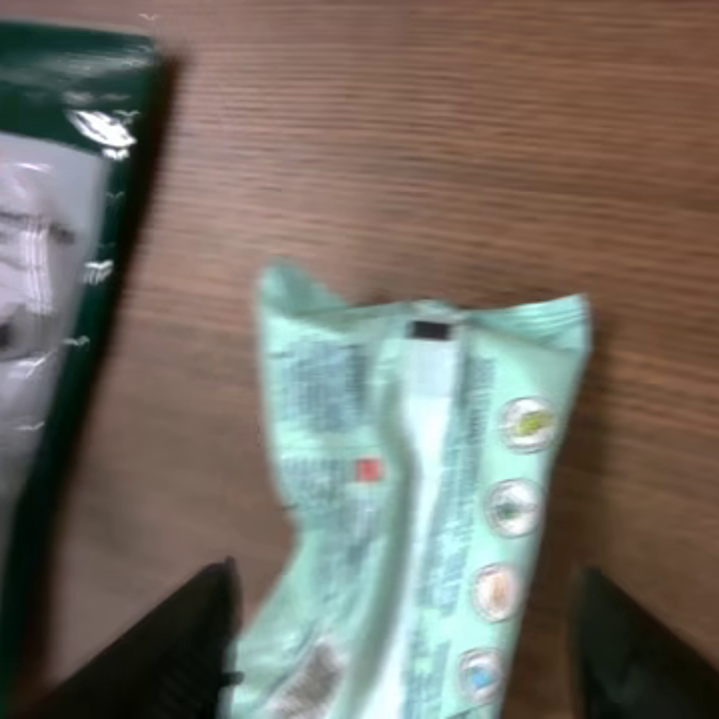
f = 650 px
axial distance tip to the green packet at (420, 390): 61 millimeters
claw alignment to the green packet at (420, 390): 4 millimeters to the right, 2 millimeters up
